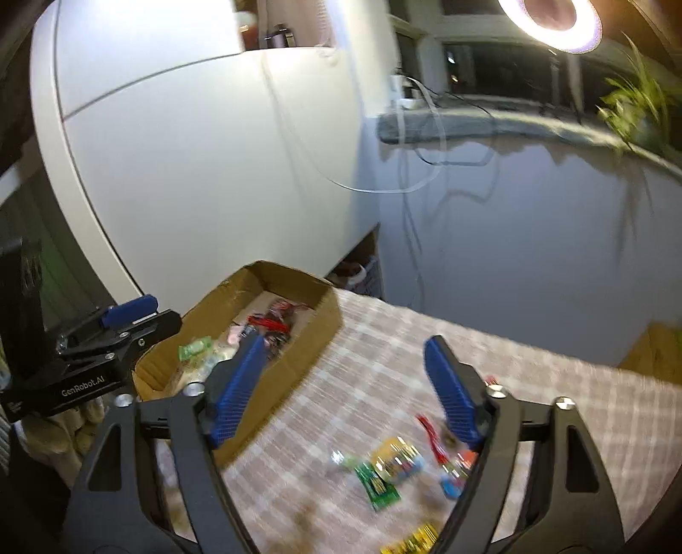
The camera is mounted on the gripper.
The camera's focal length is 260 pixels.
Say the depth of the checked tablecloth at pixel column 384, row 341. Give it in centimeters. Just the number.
30.3
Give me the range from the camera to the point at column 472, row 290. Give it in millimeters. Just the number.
732
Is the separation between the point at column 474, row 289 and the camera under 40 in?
Yes.
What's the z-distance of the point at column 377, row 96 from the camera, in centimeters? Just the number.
61.9
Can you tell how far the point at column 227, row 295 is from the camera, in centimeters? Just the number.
37.0
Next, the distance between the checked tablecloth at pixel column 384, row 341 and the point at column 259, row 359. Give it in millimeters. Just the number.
223
